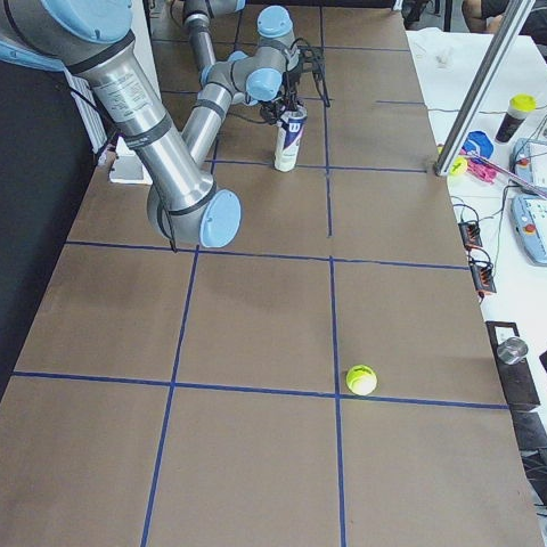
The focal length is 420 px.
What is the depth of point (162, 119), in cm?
70.6
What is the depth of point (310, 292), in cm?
117.9
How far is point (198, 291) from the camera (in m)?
1.180
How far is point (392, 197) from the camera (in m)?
1.392
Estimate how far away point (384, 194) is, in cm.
139.8
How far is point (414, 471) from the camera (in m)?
0.913
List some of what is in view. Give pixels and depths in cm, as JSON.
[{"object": "blue cloth", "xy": [478, 141], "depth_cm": 169.2}, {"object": "small metal cup", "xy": [511, 350], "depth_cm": 108.5}, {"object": "white crumpled tissue", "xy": [443, 55], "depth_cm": 203.7}, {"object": "orange black power strip", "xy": [483, 278], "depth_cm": 128.0}, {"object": "cup with yellow lid", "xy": [520, 105], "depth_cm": 155.9}, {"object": "aluminium frame post", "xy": [513, 19], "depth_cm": 101.5}]
